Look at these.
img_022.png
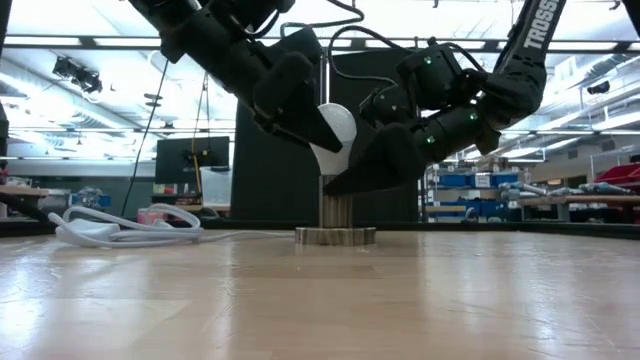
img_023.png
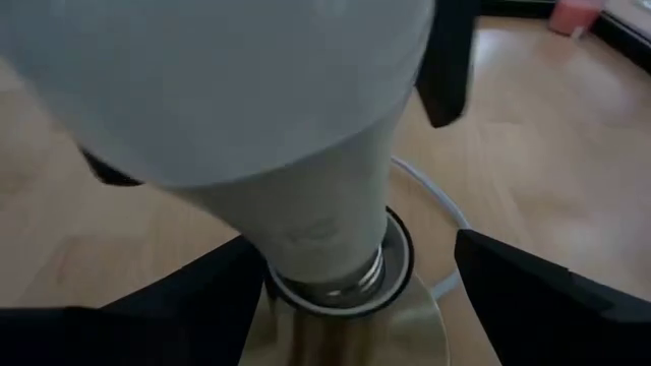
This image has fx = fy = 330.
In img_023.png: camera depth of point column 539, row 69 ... 13.4 inches.
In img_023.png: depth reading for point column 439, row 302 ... 6.3 inches.
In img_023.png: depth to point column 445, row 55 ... 3.0 inches.
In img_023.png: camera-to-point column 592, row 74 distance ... 13.2 inches.
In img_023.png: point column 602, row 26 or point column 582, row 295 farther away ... Point column 602, row 26.
